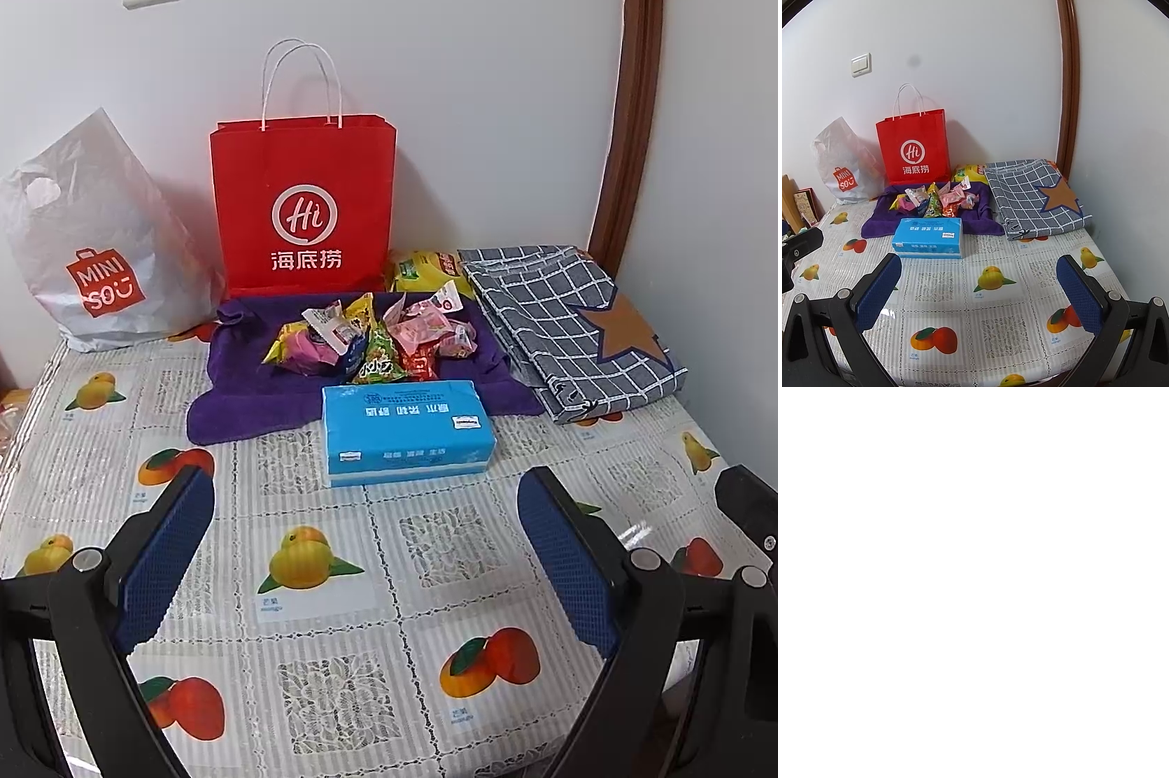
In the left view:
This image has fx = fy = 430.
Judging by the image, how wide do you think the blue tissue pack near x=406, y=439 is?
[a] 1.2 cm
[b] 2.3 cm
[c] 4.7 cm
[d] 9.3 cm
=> [d]
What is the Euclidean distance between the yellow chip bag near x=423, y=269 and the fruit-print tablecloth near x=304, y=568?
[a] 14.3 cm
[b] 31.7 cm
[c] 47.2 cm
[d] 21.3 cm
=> [c]
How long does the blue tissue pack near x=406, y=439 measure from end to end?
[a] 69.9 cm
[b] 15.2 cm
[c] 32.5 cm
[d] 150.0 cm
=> [b]
